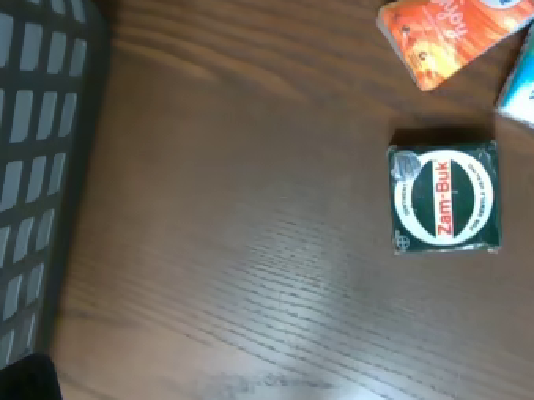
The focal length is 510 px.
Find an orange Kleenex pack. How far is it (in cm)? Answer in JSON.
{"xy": [473, 3], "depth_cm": 26.8}
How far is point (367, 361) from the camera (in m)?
0.343
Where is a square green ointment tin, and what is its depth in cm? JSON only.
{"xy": [445, 178], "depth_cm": 29.3}
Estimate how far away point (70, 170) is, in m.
0.323
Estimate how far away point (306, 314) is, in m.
0.346
